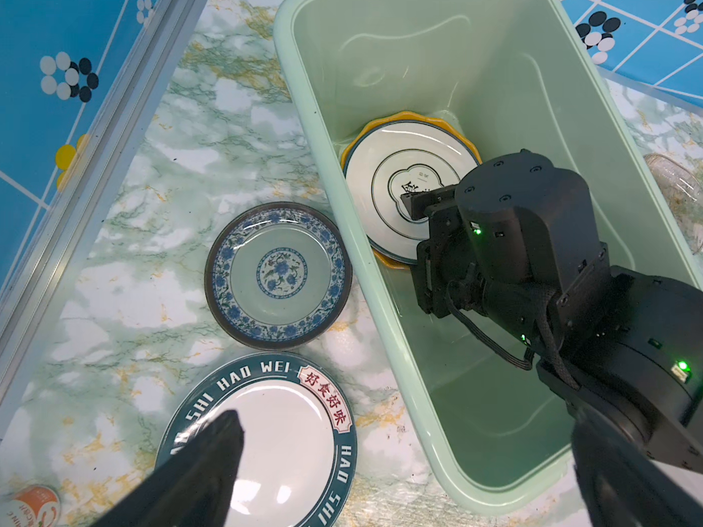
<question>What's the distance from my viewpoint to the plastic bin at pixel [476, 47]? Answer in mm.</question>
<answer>About 337 mm from the camera.</answer>
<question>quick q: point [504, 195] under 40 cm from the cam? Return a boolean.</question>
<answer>true</answer>
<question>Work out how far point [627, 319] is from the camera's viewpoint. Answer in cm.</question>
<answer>15.3 cm, roughly.</answer>
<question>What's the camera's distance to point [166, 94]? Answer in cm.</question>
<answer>About 42.8 cm.</answer>
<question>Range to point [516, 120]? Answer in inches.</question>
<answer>It's roughly 13.7 in from the lens.</answer>
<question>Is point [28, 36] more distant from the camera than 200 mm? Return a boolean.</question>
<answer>true</answer>
